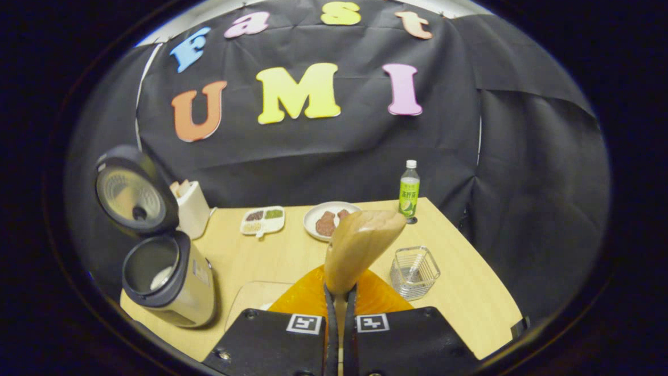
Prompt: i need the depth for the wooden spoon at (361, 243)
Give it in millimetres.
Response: 79 mm

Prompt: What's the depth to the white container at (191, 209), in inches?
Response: 18.2 in

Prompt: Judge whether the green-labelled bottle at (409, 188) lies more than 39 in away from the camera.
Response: no

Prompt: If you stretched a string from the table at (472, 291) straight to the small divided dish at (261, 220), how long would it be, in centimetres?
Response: 67.9 cm

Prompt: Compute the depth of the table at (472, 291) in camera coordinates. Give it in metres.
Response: 0.256 m

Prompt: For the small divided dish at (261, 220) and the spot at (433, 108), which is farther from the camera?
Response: the spot at (433, 108)

